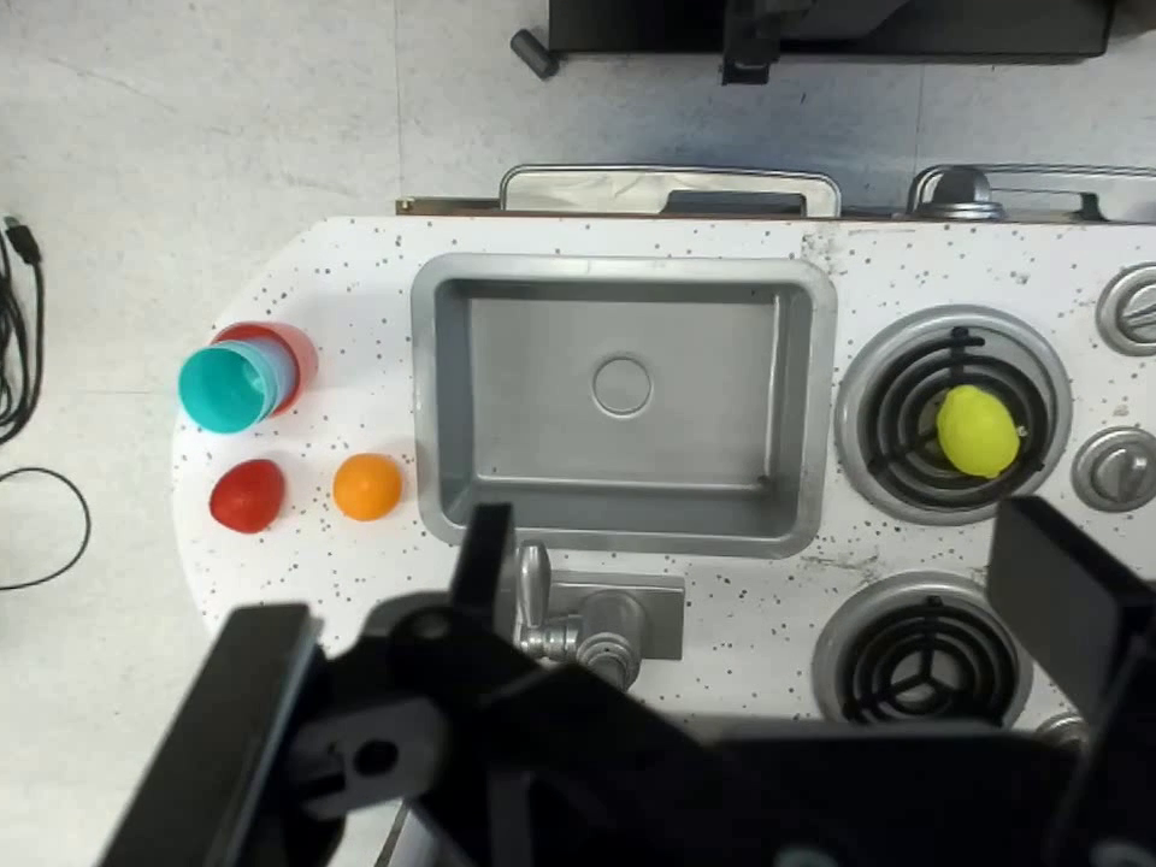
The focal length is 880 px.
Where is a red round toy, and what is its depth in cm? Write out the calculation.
Pixel: (248, 494)
Endpoints: (231, 530), (267, 459)
Apparent span = √((267 − 231)² + (530 − 459)²) = 80 px
Actual span ≈ 4.8 cm
Depth = focal length × actual span / apparent span = 880 × 4.8 / 80 = 52.8 cm
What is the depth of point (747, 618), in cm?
56.9
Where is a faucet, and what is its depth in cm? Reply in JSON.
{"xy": [607, 621], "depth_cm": 52.1}
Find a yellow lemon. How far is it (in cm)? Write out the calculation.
Pixel: (978, 431)
Endpoints: (936, 420), (1020, 445)
Apparent span = √((1020 − 936)² + (445 − 420)²) = 88 px
Actual span ≈ 4.6 cm
Depth = focal length × actual span / apparent span = 880 × 4.6 / 88 = 46.0 cm
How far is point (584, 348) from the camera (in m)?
0.592
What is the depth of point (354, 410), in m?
0.550
